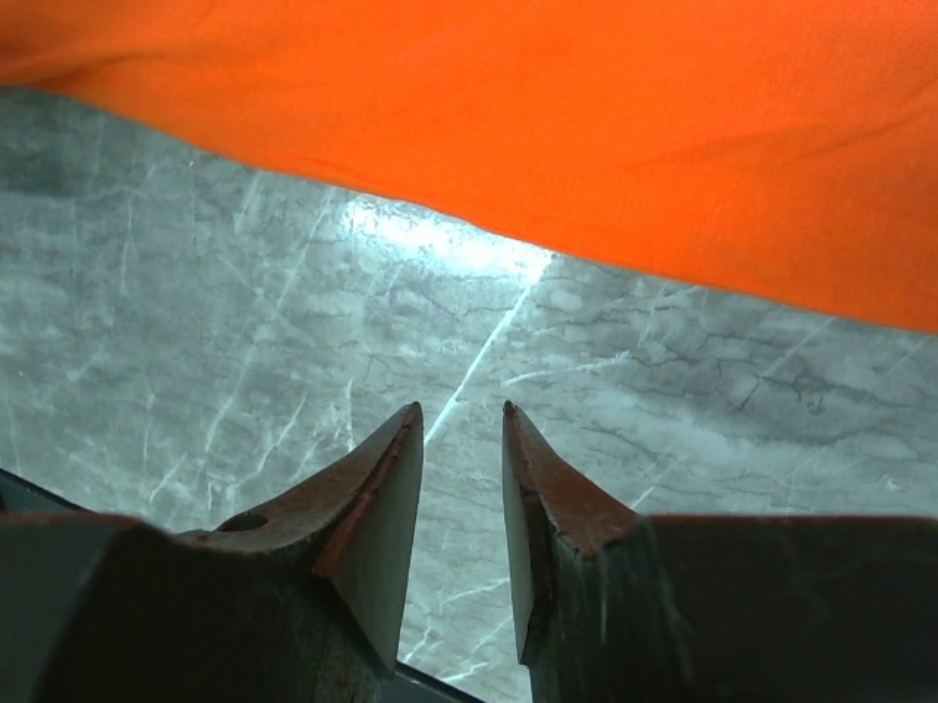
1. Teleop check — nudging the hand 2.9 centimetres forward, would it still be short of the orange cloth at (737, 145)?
yes
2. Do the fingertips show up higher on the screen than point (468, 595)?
Yes.
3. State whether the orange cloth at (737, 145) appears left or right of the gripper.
From what I can see, right.
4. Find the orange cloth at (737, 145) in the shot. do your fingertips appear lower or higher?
In the shot, the fingertips appear lower than the orange cloth at (737, 145).
